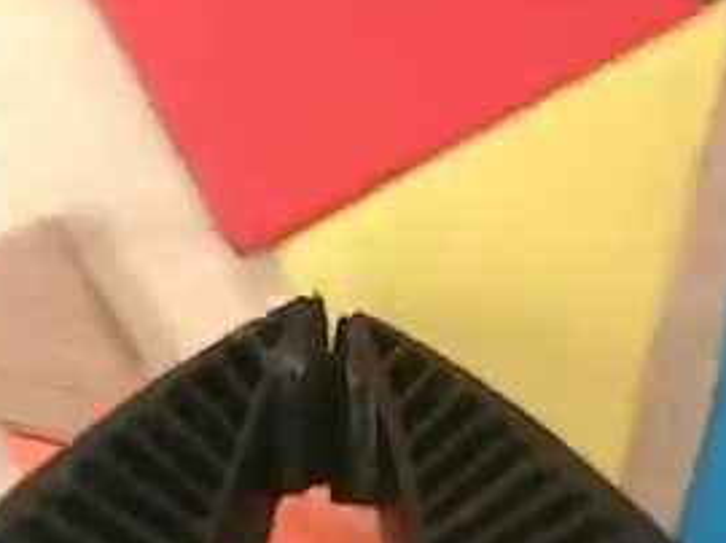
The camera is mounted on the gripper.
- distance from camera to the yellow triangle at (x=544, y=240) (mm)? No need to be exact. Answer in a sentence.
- From the viewpoint of this photo, the yellow triangle at (x=544, y=240) is 149 mm away.
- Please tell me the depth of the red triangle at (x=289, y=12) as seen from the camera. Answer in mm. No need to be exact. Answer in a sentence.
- The red triangle at (x=289, y=12) appears at a camera distance of 142 mm.
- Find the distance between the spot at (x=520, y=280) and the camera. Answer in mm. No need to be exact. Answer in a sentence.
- The depth at the spot at (x=520, y=280) is 149 mm.
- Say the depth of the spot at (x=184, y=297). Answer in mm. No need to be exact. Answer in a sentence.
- Seen from the camera, the spot at (x=184, y=297) lies at a depth of 151 mm.
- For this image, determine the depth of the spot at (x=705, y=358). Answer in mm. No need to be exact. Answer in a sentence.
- Measured from the camera, the spot at (x=705, y=358) is 154 mm away.
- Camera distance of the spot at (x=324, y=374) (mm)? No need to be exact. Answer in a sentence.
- From the lens, the spot at (x=324, y=374) is about 125 mm away.
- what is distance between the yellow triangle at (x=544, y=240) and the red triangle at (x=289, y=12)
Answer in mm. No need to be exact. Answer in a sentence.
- The distance separating the yellow triangle at (x=544, y=240) and the red triangle at (x=289, y=12) is roughly 42 mm.
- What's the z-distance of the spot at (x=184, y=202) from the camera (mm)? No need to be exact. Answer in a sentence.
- In camera coordinates, the spot at (x=184, y=202) has a depth of 150 mm.
